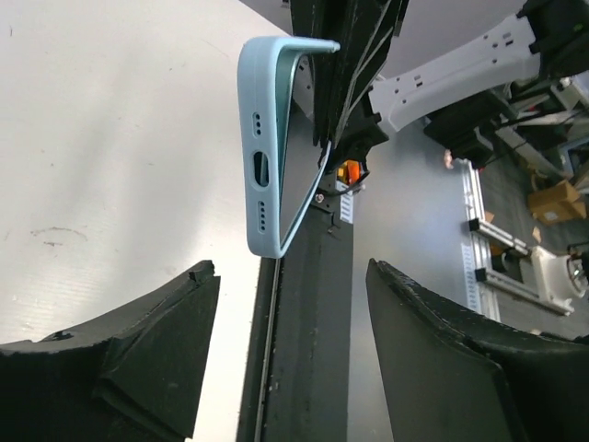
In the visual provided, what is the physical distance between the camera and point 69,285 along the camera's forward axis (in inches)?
13.89

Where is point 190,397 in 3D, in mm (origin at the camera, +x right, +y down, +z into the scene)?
(-32, 53, 109)

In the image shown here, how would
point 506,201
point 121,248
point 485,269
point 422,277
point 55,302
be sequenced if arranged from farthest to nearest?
point 506,201 → point 485,269 → point 422,277 → point 121,248 → point 55,302

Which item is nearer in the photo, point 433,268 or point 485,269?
point 433,268

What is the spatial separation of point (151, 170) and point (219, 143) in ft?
0.379

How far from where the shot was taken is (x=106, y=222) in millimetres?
393

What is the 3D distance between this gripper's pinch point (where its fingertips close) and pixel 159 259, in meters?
0.307

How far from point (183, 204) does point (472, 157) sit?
0.706m

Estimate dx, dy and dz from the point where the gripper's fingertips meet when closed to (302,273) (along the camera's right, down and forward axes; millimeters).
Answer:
(11, 54, 376)

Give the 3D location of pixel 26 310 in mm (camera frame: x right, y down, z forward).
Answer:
(-246, 79, 326)

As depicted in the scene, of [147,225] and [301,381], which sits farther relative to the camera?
[301,381]

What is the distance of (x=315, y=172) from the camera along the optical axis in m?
0.210

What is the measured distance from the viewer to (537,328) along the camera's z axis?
36.19 inches

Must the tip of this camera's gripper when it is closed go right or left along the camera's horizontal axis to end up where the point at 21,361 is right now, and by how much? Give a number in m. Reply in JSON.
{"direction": "left", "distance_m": 0.034}

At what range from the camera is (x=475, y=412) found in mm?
64

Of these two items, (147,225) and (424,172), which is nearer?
(147,225)

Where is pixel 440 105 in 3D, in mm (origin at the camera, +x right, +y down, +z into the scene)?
(193, -158, 475)

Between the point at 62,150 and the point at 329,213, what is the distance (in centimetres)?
37.7

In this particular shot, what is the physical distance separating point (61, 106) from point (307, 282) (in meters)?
0.378

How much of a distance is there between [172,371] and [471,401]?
0.071 meters

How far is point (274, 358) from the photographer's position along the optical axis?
17.91 inches

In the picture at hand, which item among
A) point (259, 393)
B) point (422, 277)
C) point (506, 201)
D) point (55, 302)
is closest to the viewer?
point (55, 302)

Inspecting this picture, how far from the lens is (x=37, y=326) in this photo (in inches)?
12.88

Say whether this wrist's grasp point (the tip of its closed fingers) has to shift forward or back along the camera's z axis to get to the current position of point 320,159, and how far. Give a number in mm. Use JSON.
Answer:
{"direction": "forward", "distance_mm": 69}

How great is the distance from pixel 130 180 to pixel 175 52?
0.229 meters

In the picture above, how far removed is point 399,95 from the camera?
47.7cm

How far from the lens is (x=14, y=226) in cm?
34.4
